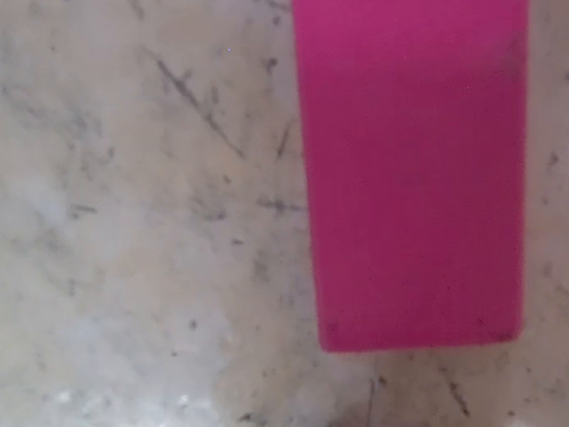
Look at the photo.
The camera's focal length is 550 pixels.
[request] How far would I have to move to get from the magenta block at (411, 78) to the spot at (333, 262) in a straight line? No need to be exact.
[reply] 1 inch
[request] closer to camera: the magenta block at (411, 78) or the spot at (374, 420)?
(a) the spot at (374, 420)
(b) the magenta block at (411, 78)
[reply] (b)
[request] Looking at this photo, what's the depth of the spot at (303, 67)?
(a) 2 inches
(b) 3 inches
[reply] (b)
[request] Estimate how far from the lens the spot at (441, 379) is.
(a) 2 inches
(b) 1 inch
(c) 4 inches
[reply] (c)
